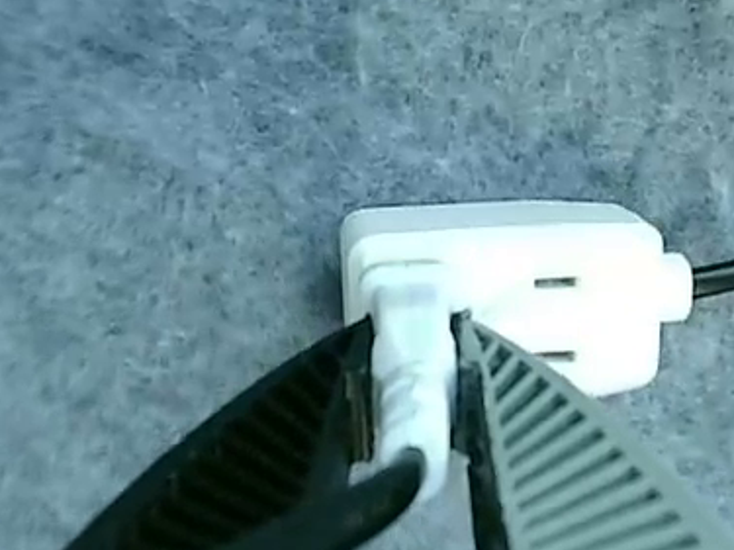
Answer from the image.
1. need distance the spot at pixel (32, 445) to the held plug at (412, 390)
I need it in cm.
Around 6.9cm
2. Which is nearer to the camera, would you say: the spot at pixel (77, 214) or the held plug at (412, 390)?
The held plug at (412, 390)
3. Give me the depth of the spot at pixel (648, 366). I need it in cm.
Around 14.2cm
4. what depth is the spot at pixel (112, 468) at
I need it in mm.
Around 153mm
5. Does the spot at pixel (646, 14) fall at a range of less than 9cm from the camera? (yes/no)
No
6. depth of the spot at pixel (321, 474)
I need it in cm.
Around 10.4cm
